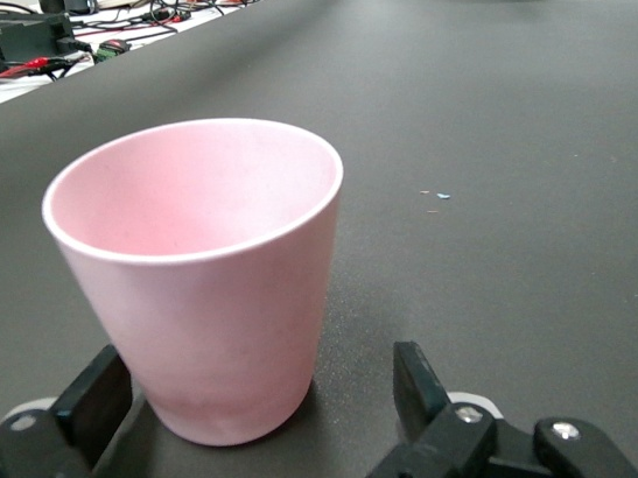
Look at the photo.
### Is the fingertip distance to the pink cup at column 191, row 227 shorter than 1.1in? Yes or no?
no

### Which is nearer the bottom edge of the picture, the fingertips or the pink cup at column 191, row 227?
the fingertips

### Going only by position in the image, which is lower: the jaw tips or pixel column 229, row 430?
pixel column 229, row 430

